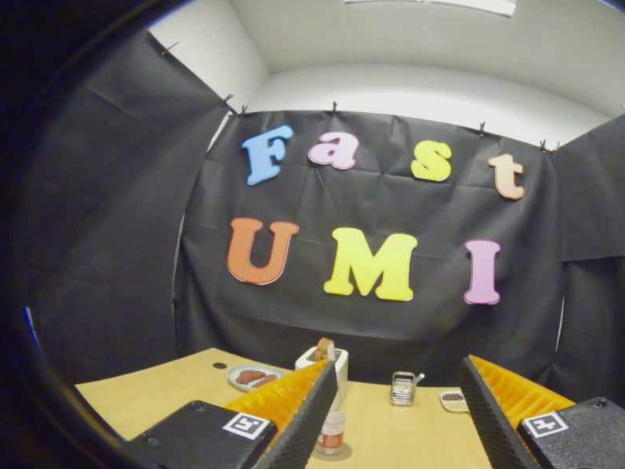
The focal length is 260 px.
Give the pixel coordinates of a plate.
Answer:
(246, 387)

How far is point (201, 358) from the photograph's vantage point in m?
0.891

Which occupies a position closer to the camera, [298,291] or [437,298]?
[437,298]

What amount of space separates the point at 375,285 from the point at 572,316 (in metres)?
0.864

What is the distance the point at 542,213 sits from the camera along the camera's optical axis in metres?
0.846

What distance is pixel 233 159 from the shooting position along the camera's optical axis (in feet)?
4.753

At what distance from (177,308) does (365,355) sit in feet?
3.191

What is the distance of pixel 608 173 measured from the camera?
0.496 meters

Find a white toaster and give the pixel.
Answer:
(341, 369)

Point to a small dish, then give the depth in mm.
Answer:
[453,401], 527 mm

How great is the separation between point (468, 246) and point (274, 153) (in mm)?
1117

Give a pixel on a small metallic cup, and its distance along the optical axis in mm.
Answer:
[403, 389], 601 mm

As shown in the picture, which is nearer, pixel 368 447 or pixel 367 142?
pixel 368 447

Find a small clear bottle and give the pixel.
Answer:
(330, 432)

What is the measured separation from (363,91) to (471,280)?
1.476 metres

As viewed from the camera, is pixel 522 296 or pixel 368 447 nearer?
pixel 368 447

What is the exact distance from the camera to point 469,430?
36.9 cm

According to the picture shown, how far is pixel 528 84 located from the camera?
47.18 inches

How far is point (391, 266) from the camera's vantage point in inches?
38.44

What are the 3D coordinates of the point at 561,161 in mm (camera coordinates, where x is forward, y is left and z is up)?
(828, -1194, 501)

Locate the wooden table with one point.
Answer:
(398,467)

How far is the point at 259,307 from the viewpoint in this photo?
1.061 m

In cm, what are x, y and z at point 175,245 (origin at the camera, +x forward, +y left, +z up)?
(125.7, 74.8, -3.7)
